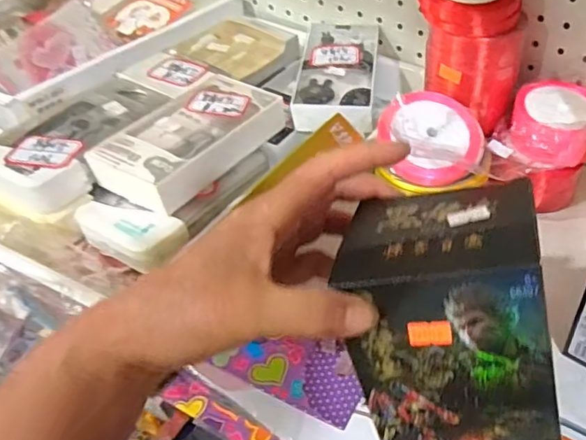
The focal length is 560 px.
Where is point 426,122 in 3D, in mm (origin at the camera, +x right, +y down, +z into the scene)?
(112, -80, 450)

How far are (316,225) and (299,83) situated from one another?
0.244 meters

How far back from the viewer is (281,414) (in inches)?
25.52

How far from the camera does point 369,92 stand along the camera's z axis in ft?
1.676

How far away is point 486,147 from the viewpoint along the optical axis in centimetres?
45.8

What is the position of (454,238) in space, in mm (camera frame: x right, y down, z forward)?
(80, 9, 263)

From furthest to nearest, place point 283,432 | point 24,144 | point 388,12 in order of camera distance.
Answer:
1. point 283,432
2. point 388,12
3. point 24,144

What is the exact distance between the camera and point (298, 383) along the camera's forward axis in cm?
66.0

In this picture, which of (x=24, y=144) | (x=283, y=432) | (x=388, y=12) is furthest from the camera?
(x=283, y=432)

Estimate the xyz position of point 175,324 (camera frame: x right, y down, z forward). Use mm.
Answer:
(-46, 45, 264)

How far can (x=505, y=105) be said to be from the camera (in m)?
0.482

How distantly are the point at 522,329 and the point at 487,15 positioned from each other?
0.301m

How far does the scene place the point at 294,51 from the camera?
616 millimetres

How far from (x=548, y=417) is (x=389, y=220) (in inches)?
5.28

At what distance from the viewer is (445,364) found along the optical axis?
0.887 feet

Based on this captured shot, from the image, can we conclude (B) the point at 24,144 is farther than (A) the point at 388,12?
No

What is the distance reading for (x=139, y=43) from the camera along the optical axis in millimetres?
628

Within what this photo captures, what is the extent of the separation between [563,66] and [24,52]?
19.32 inches

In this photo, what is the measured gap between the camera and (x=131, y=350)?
276 mm

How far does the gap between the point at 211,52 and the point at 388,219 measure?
0.366 m

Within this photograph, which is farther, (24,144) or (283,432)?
(283,432)

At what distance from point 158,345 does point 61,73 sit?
41.5cm
